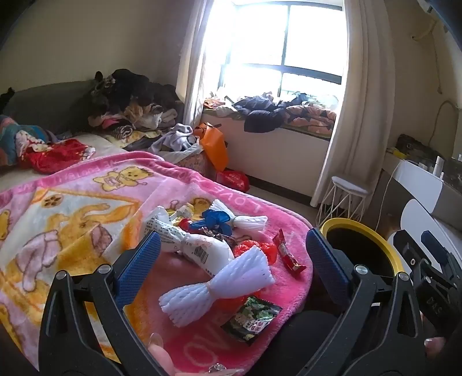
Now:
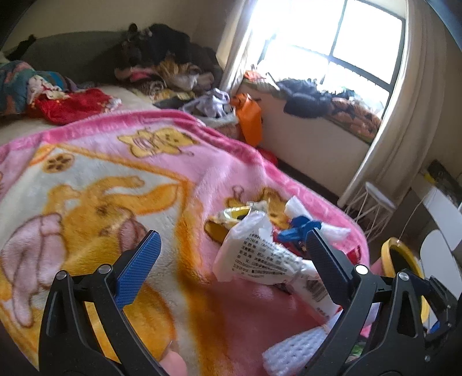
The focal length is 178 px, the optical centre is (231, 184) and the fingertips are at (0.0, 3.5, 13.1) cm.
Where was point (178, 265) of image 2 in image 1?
[121, 246]
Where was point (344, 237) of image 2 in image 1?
[264, 224]
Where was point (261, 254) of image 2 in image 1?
[155, 228]
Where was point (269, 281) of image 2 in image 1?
[167, 249]
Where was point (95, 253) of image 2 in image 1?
[77, 245]
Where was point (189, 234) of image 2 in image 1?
[130, 230]
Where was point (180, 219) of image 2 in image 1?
[127, 223]
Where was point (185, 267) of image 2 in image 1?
[124, 246]
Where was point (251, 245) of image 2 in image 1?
[150, 224]
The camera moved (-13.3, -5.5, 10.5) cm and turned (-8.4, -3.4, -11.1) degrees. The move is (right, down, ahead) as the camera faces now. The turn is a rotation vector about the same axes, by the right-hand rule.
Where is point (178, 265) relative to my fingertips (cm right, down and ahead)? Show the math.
Match in image 1: (121, 246)
Lens distortion: significant, but it mostly cancels in the depth
Corrected for the turn = (121, 246) rotated by (8.4, 3.4, 11.1) degrees = (131, 197)
Disparity in y = 197 - 265 = -68 px
Pixels from centre = 197 - 184 = 13 px
Depth = (focal length × move down - pixels from centre × move ahead) / disparity = (178 × (-5.5) - 13 × 10.5) / (-68) = (-979 - 136.5) / (-68) = -1115.5 / (-68) = 16.4 cm
Right of the camera ≈ -5.5 cm
Down from the camera ≈ 8.4 cm
Offset = (right, down, depth) - fingertips = (-5.5, 8.4, 16.4) - (0.0, 3.5, 13.1) = (-5.5, 4.9, 3.3) cm
Between the fingers? no
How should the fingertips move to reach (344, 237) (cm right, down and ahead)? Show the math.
Match in image 1: (264, 224)
Lens distortion: too large to triangulate
Depth ≈ 26.9 cm
Right of the camera ≈ 20.8 cm
Down from the camera ≈ 9.8 cm
Offset = (right, down, depth) - fingertips = (20.8, 9.8, 26.9) - (0.0, 3.5, 13.1) = (20.8, 6.3, 13.8) cm
Between the fingers? no
